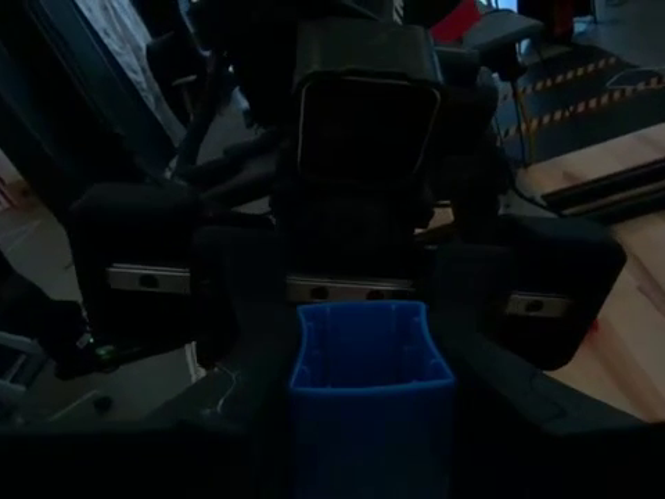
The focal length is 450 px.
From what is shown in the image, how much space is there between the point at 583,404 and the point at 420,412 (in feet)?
0.083

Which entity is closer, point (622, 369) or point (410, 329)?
point (410, 329)

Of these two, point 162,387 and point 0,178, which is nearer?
point 162,387

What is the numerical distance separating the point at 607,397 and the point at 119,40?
13.473ft

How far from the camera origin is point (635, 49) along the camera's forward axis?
2.783 metres

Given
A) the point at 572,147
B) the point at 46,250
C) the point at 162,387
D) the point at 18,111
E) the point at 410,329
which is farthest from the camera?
the point at 46,250

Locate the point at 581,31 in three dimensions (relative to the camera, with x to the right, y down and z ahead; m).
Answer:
(1.856, -1.630, 3.364)

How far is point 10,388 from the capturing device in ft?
4.367

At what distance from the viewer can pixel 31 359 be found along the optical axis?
148.6 centimetres

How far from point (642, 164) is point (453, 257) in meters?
0.580

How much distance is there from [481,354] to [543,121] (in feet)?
9.074

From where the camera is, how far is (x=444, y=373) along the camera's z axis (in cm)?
8.5

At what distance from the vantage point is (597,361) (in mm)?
394

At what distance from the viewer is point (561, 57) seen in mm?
3125

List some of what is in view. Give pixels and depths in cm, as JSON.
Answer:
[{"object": "blue block", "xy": [370, 374], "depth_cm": 11.0}]

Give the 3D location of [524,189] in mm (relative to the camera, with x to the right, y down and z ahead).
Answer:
(267, -84, 628)

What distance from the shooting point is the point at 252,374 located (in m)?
0.072

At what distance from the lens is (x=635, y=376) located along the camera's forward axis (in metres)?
0.373
